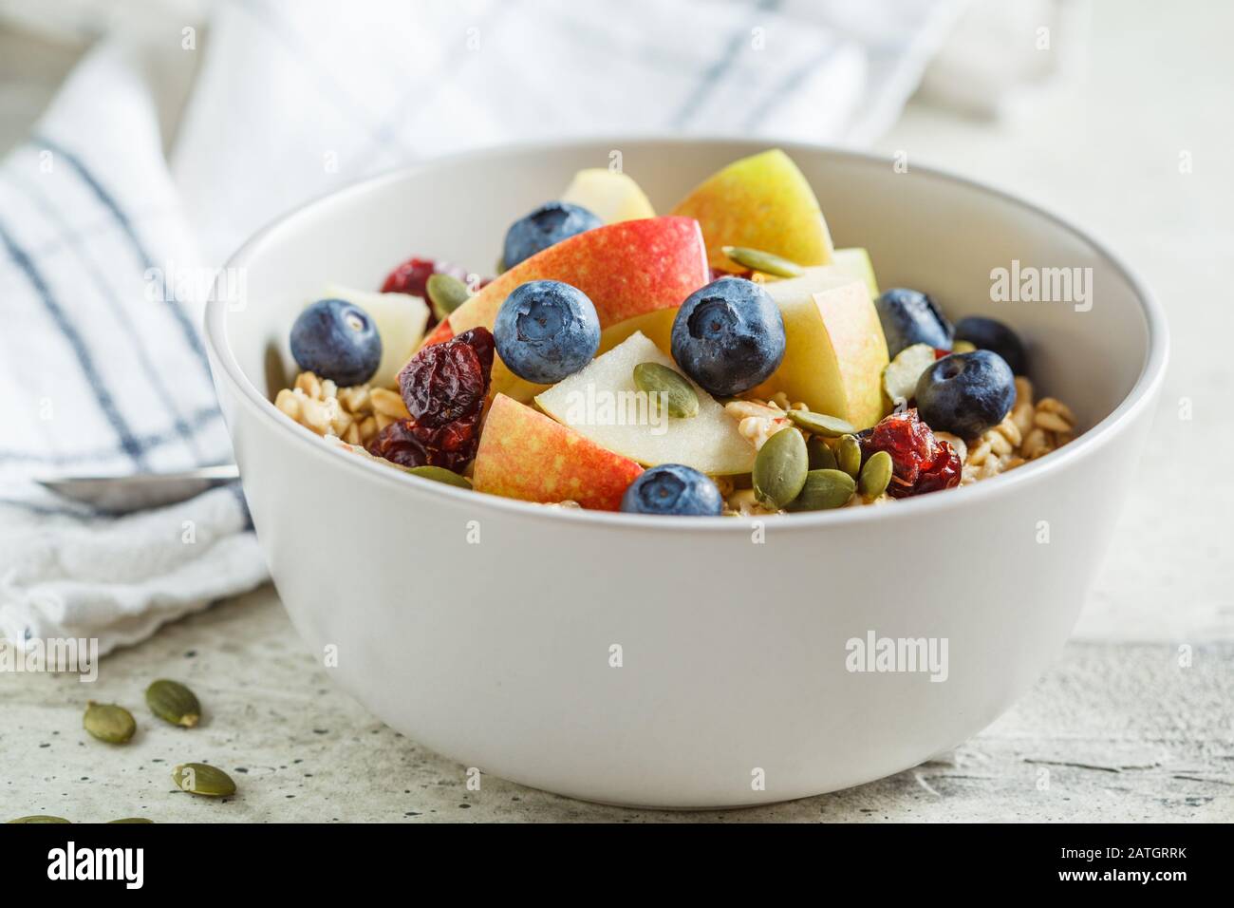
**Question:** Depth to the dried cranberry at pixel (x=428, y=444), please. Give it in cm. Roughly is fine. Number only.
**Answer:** 33

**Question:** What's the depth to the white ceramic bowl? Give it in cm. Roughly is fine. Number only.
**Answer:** 28

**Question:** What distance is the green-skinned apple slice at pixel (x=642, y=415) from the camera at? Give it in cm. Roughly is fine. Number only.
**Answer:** 32

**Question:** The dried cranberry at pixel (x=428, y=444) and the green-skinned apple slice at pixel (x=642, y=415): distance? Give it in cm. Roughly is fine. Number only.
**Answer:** 3

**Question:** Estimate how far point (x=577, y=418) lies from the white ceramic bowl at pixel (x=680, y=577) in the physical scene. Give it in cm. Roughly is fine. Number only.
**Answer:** 5

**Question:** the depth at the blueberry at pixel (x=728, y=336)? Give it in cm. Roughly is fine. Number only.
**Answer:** 31

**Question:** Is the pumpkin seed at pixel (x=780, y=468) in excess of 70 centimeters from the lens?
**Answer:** no

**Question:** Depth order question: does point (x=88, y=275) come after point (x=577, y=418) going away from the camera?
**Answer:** yes

